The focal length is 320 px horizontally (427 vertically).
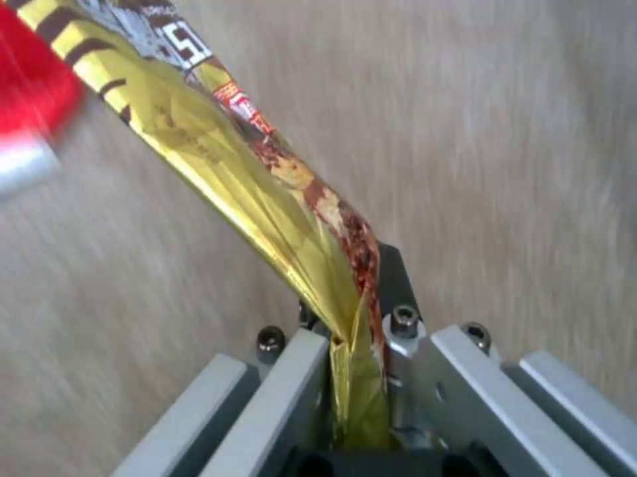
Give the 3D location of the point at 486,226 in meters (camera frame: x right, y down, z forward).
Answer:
(0.111, -0.007, 0.215)

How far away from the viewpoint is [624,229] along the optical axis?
0.211m

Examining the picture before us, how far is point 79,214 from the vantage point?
8.58 inches

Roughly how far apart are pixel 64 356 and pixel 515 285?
0.261 m

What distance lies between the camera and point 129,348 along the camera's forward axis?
176 mm

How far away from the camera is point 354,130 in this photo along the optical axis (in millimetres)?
254

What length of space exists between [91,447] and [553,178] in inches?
12.20

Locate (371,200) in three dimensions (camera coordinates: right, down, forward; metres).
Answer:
(0.036, -0.020, 0.224)

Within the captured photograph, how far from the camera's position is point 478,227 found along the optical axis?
214mm

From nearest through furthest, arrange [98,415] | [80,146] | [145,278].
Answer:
[98,415] < [145,278] < [80,146]

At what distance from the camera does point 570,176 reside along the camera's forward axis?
0.229m

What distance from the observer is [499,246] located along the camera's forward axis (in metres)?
0.208

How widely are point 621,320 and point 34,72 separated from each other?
1.239 ft

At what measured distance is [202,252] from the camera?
0.205m

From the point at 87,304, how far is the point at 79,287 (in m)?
0.012

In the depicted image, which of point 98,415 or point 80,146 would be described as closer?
point 98,415

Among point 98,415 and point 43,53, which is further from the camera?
point 43,53
